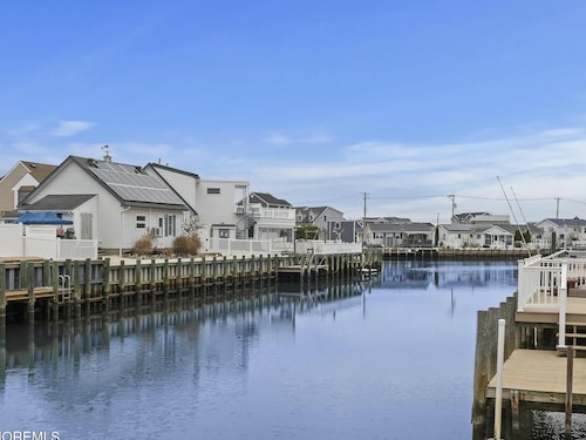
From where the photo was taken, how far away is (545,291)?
17131 mm

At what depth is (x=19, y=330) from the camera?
29155 millimetres

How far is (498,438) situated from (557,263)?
11032 mm

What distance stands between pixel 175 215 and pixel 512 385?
44.3 metres

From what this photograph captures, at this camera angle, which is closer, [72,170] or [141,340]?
[141,340]

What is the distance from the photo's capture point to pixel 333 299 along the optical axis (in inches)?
1888

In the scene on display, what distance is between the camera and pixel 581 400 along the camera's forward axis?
490 inches

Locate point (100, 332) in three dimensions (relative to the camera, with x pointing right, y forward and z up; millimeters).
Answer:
(-7414, 29801, -4328)

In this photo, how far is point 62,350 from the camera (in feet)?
84.5

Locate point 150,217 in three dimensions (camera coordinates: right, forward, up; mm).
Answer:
(-9658, 52340, 162)

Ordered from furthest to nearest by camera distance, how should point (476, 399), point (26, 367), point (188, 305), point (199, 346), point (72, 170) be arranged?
point (72, 170) → point (188, 305) → point (199, 346) → point (26, 367) → point (476, 399)

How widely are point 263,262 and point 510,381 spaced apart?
41.4 meters

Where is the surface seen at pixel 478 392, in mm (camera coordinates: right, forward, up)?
(3190, 13102, -2959)

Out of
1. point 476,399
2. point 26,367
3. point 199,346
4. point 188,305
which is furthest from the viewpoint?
point 188,305

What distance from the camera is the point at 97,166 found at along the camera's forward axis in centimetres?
5225

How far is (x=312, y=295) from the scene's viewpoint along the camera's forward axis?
50089 millimetres

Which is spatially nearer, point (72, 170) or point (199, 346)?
point (199, 346)

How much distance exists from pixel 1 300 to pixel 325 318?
15627 mm

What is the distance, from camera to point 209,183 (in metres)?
62.5

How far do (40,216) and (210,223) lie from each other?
21.8 m

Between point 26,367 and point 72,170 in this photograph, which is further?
point 72,170

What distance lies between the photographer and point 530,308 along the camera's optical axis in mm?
16945

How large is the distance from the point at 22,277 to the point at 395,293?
29.6 m
